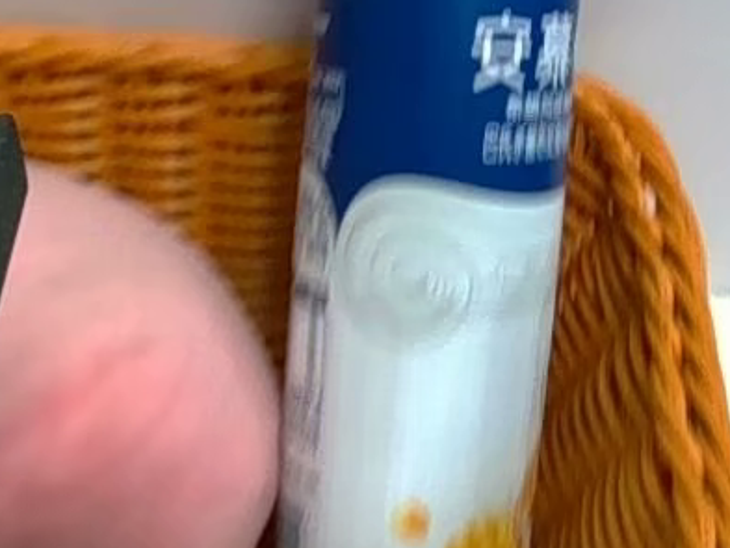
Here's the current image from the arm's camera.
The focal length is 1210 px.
From this vantage point, how far off is pixel <320, 116>?
A. 23.1in B. 14.1in C. 8.6in D. 5.2in
C
Is pixel <268, 498> at less than 6.2in from the camera?
A. No B. Yes
A
Pixel <459, 365> from pixel <320, 116>, distance?
A. 3.7in B. 2.0in C. 6.8in
B
What's the distance from my viewpoint to pixel <459, 365>?
A. 38.4in B. 18.0in C. 8.4in
C
